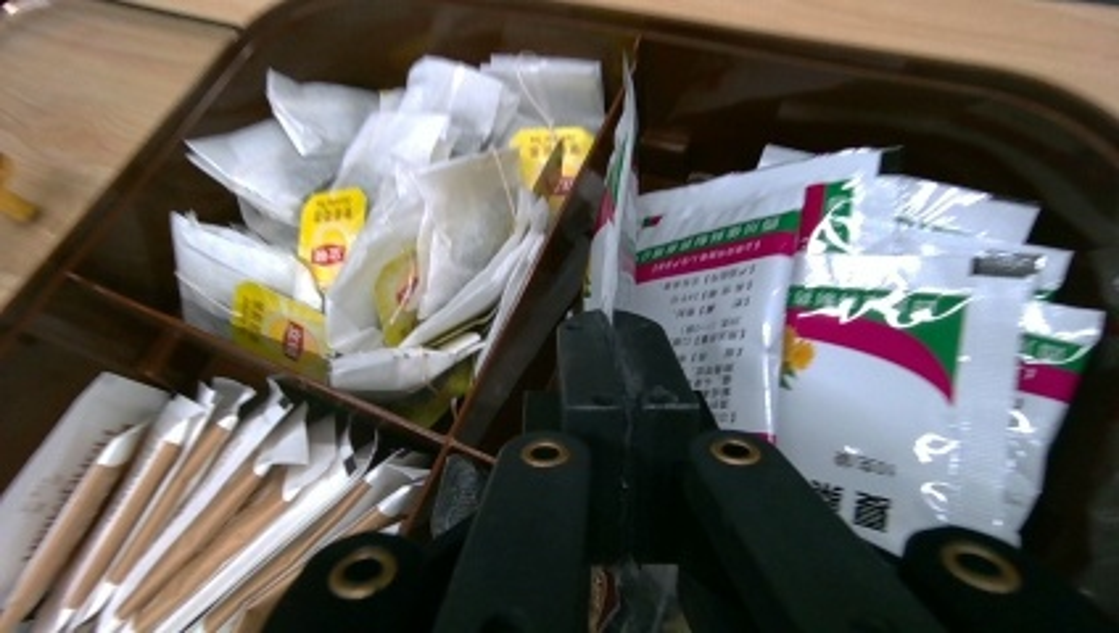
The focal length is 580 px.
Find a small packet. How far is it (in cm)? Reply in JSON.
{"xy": [1062, 328], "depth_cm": 12.5}
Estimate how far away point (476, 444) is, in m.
0.134
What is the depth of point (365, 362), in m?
0.141
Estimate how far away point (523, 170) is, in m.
0.163
